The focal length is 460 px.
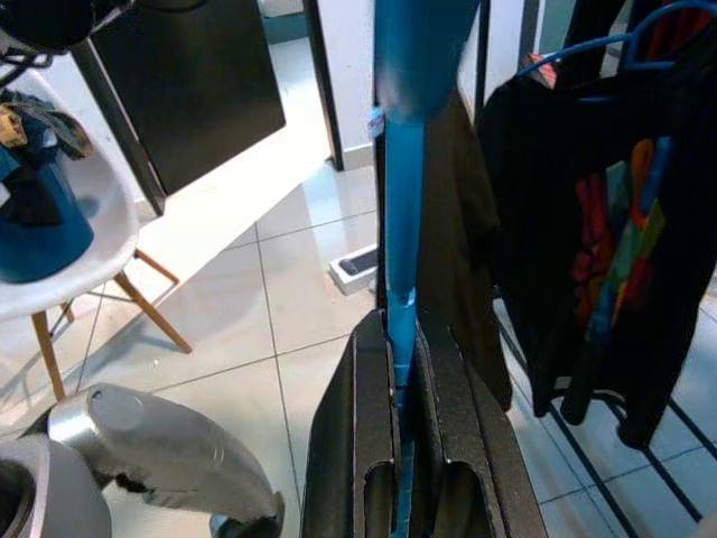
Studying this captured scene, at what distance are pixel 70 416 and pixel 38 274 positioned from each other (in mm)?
719

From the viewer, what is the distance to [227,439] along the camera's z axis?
0.518 meters

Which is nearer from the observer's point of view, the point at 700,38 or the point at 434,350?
the point at 434,350

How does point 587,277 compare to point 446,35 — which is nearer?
point 446,35

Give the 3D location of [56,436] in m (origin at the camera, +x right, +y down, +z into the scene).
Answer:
(-0.254, 0.151, 0.377)

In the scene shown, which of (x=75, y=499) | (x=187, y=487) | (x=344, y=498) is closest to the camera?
(x=344, y=498)

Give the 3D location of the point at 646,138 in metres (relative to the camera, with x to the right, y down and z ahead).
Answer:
(0.301, -0.124, 0.466)

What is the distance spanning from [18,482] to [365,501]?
1.149ft

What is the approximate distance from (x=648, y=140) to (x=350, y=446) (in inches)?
20.59

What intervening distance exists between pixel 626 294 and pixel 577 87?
256 mm

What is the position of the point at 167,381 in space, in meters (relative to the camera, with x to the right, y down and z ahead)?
(-0.496, 0.323, 1.168)

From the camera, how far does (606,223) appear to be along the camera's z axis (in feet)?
1.749

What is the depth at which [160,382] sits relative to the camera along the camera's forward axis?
116.8 cm

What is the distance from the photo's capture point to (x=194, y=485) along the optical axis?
46.8 centimetres

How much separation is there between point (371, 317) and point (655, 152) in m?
0.496

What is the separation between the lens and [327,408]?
7.6 cm

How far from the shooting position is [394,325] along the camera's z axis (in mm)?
86

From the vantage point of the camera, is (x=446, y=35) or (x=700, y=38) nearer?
(x=446, y=35)

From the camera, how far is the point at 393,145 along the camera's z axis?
7.2cm

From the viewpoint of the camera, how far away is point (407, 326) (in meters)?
0.086

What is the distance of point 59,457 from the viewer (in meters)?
0.332

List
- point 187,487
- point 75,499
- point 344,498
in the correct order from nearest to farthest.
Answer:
point 344,498
point 75,499
point 187,487

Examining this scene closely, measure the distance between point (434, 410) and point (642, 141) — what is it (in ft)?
1.676
